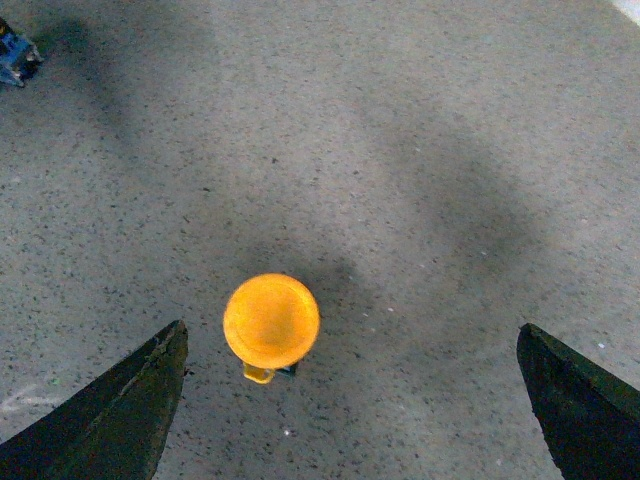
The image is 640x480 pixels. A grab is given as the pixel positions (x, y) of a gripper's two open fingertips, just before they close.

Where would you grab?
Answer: [[208, 349], [337, 322]]

